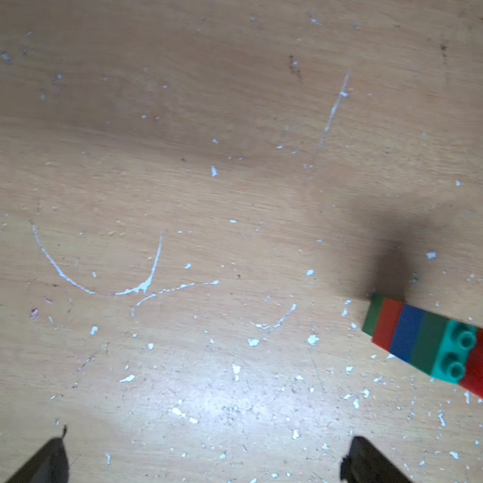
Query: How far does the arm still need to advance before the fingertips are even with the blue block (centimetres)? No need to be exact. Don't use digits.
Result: ten centimetres
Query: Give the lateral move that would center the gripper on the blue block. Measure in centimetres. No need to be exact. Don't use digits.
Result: thirteen centimetres to the right
